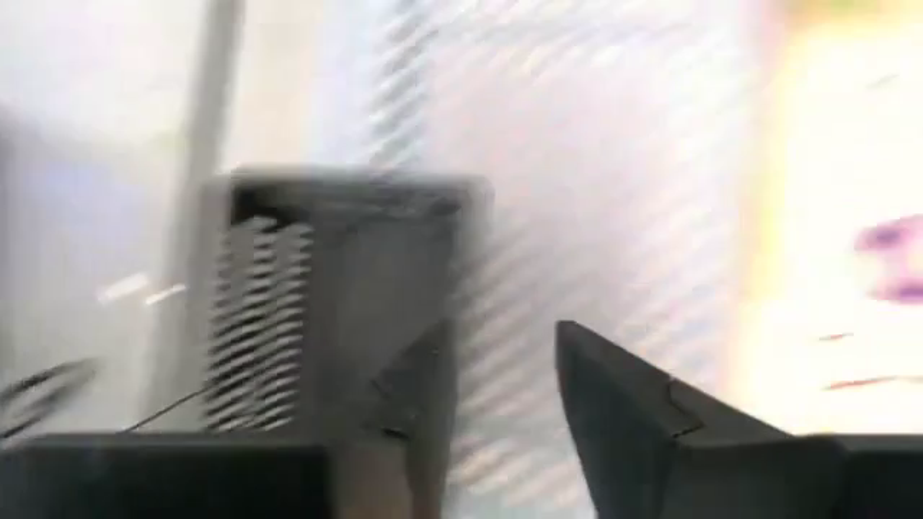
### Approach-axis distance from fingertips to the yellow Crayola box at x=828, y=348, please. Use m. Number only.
0.170

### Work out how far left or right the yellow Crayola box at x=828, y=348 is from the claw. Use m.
0.227 to the right

